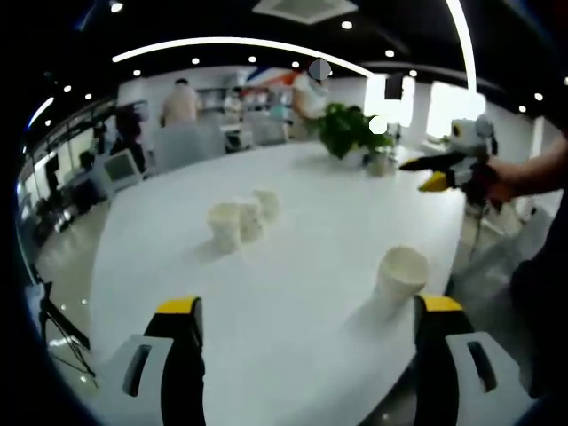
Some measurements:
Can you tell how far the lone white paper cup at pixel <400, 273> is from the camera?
22.2 cm.
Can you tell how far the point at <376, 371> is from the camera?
17.8 cm.
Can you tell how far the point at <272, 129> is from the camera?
255.6 cm.
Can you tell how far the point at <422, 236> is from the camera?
43.3 cm.
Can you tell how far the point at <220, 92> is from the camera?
384.5 cm.
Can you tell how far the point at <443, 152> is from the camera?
28.4 cm.
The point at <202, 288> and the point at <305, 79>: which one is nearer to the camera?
The point at <202, 288>.
